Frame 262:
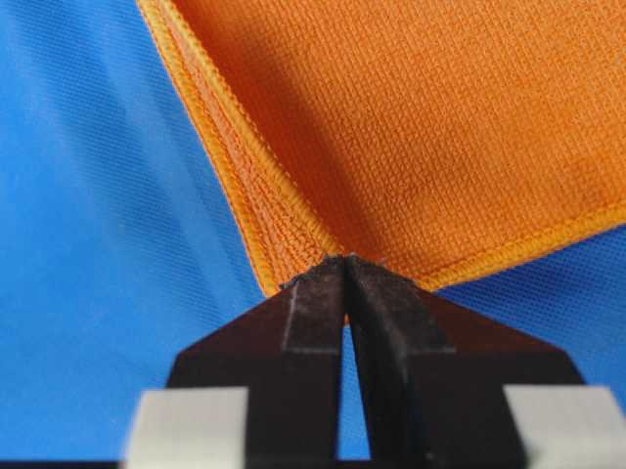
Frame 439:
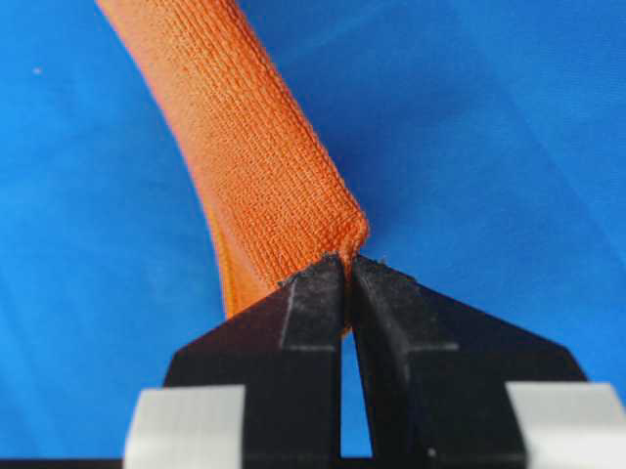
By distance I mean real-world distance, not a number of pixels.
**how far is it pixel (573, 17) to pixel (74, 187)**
0.247 meters.

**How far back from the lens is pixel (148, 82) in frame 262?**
0.193 meters.

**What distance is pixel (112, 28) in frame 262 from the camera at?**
0.193 meters.

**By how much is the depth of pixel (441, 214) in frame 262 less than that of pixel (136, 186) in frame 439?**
0.110 meters.

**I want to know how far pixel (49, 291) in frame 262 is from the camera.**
0.210 meters.

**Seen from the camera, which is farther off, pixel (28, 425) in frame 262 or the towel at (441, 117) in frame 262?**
Pixel (28, 425) in frame 262.

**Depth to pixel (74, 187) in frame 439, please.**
0.292 meters.

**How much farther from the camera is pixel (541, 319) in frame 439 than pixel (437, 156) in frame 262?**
0.100 meters.

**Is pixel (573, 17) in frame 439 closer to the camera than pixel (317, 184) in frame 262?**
No.

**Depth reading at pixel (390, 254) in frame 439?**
0.289 meters.

